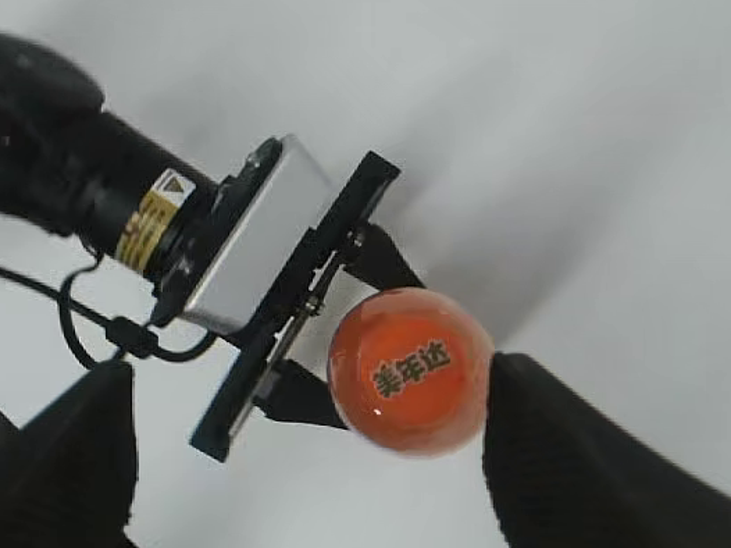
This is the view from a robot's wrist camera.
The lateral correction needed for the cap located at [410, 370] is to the right.
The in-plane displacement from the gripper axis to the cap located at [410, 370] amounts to 2.7 cm to the right and 2.7 cm down.
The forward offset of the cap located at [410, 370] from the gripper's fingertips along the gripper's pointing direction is 5.3 cm.
